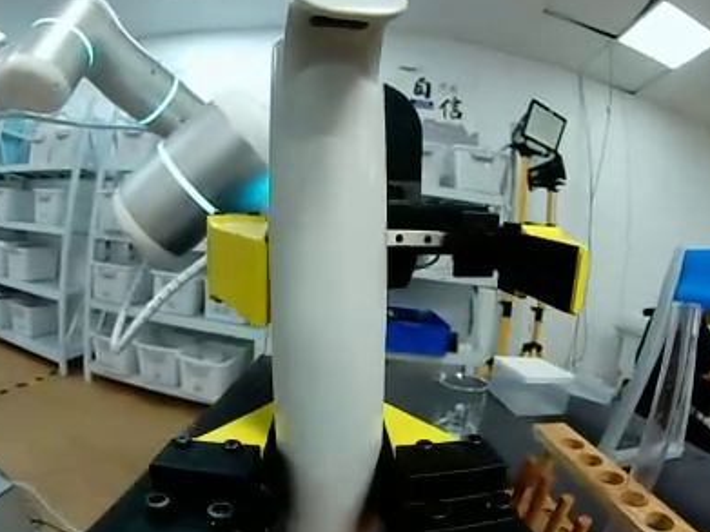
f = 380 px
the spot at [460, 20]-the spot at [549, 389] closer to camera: spot at [549, 389]
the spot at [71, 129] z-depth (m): 1.91
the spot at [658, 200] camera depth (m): 2.39
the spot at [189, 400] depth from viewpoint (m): 2.05
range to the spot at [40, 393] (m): 1.57
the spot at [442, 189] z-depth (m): 1.91
